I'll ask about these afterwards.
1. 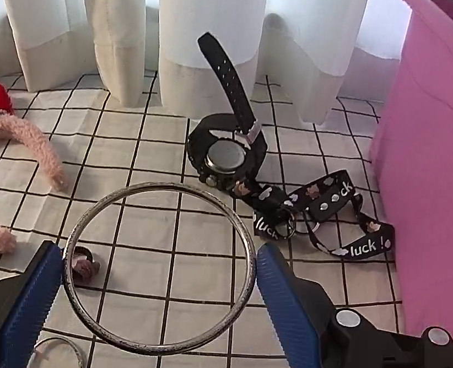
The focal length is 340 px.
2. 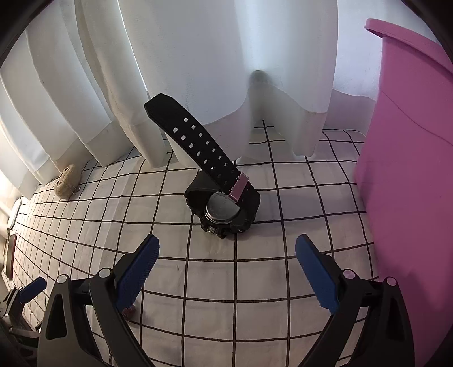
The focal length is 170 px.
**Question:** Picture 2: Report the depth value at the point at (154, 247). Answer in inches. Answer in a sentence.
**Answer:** The point at (154, 247) has a depth from the camera of 3.9 inches.

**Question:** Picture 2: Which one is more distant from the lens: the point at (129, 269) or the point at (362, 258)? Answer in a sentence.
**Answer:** In terms of distance to the camera, between the point at (129, 269) and the point at (362, 258) the larger belongs to the point at (362, 258).

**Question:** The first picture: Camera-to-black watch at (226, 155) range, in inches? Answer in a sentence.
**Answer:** The camera is separated from the black watch at (226, 155) by 12.0 inches.

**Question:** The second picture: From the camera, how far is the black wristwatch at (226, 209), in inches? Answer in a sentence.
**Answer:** The distance between the camera and the black wristwatch at (226, 209) comes out to 6.3 inches.

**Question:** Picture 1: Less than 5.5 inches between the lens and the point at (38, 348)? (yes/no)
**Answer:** no

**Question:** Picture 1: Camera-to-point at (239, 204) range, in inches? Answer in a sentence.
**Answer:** The distance from the camera to the point at (239, 204) is 11.6 inches.

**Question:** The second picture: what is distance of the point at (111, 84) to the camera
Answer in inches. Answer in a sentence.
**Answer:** Looking through the camera, the point at (111, 84) is about 5.4 inches away.

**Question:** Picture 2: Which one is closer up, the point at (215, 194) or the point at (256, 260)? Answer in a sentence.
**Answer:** Of the point at (215, 194) and the point at (256, 260), nearest the camera position is the point at (256, 260).

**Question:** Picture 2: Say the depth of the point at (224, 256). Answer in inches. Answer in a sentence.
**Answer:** The point at (224, 256) sits 6.0 inches from the camera.

